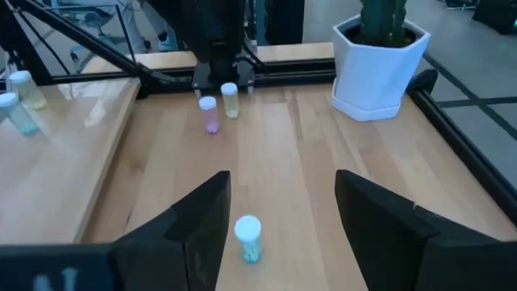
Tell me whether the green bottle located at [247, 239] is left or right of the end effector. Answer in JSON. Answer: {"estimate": "left"}
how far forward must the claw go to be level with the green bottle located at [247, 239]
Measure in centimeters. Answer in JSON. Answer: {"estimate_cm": 12.3}
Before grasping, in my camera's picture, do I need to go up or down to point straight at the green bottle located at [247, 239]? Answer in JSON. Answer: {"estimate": "down"}
